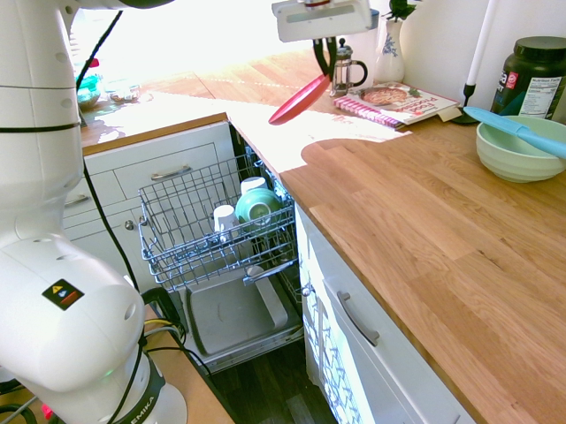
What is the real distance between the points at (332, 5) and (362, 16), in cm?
6.3
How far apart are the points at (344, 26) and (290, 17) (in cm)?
11.6
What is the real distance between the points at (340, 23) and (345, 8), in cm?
2.8
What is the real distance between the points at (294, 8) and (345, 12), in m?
0.104
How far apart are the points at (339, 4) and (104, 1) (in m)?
0.517
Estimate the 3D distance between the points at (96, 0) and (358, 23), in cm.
53.9
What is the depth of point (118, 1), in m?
0.291
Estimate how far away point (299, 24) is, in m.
0.723
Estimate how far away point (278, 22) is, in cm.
73.3
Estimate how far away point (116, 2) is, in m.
0.294
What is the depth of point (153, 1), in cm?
28.2
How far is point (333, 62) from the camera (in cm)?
76.3
